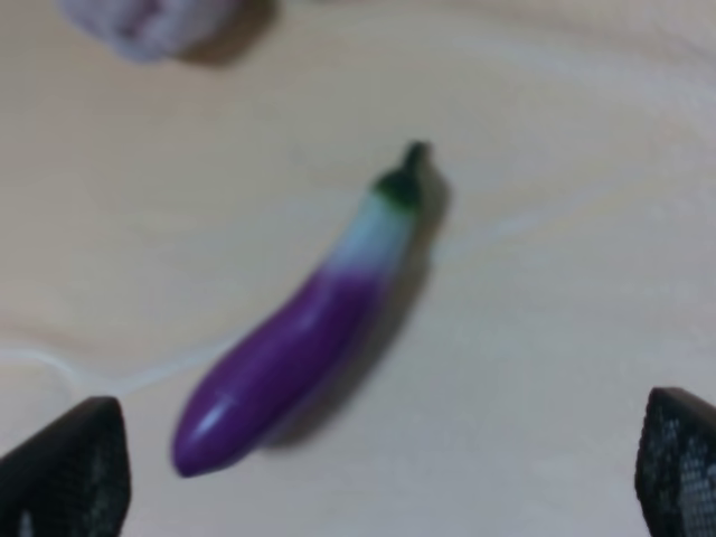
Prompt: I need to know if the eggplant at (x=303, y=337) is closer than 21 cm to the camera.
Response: no

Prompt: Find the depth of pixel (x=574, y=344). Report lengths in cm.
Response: Roughly 33.7 cm from the viewpoint.

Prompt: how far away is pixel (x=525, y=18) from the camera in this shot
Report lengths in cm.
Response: Approximately 35.7 cm.

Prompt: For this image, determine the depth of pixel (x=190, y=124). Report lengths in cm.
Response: The camera is 42.3 cm from pixel (x=190, y=124).

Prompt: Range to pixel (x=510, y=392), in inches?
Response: Pixel (x=510, y=392) sits about 13.6 in away.

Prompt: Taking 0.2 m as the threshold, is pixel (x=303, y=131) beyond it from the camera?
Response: yes

